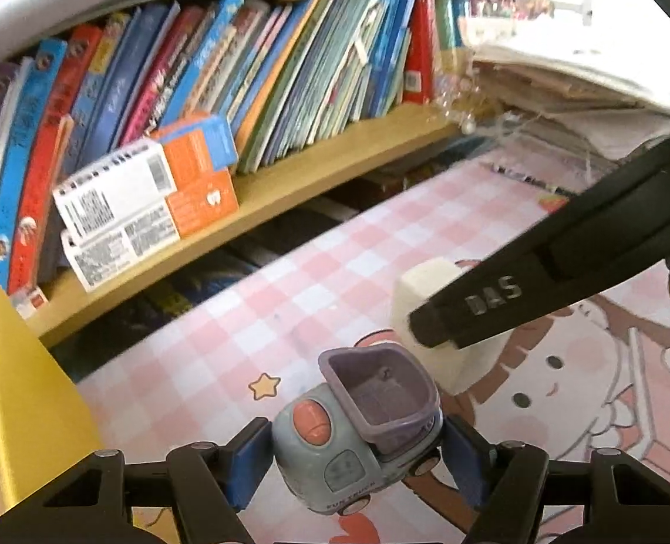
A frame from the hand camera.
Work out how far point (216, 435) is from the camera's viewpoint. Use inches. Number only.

9.3

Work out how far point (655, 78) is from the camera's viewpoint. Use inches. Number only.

12.8

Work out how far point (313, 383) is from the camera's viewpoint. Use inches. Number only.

10.1

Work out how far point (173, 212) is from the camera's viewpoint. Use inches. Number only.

12.7

